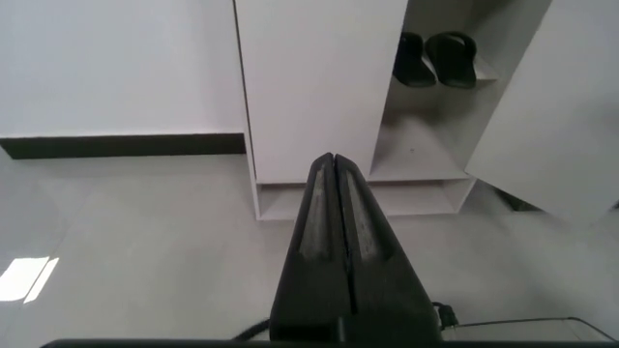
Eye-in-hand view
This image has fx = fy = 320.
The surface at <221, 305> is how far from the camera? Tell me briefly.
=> Roughly 65.0 cm.
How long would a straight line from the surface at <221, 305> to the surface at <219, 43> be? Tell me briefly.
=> Around 59.6 cm, point to point.
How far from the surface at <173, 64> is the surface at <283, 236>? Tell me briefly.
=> Approximately 50.0 cm.
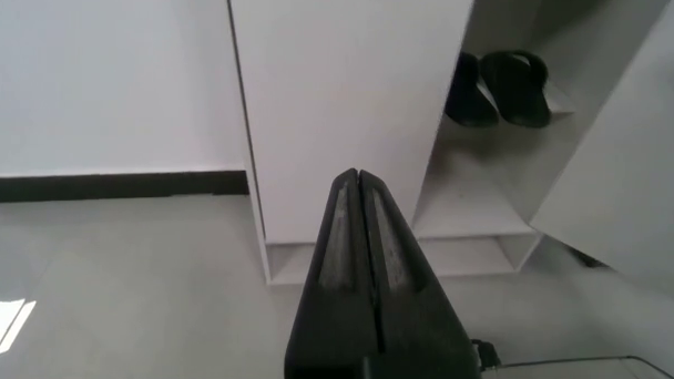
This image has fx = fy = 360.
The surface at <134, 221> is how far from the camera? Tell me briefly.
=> Roughly 80.6 cm.
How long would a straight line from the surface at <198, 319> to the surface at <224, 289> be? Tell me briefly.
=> Around 7.3 cm, point to point.
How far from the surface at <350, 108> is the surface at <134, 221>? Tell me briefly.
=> Approximately 59.1 cm.
